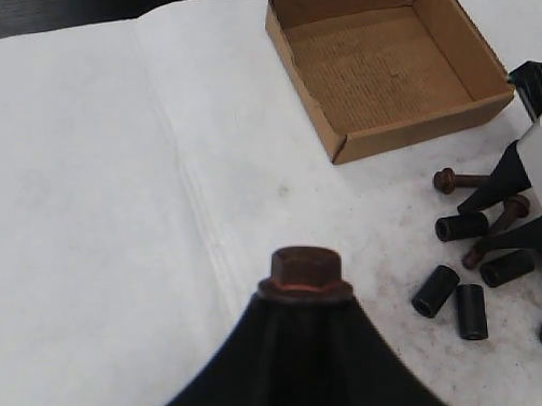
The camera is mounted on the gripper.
how far away is the bolt at pixel (303, 270) from the camera in this shot
A: 10.9 centimeters
B: 16.8 centimeters
A
Pixel (454, 373) and pixel (387, 141): which one is nearer to the camera?
A: pixel (454, 373)
B: pixel (387, 141)
A
i need the depth for pixel (26, 322)
A: 61.0 centimeters
B: 113.6 centimeters
C: 32.8 centimeters
C
So how far is pixel (26, 322) from the bolt at pixel (303, 270)?
A: 15.1 centimeters
B: 27.1 centimeters
C: 8.4 centimeters
D: 4.7 centimeters
B
Let me know the depth of pixel (418, 401).
A: 4.8 centimeters
B: 11.8 centimeters
C: 7.6 centimeters
C
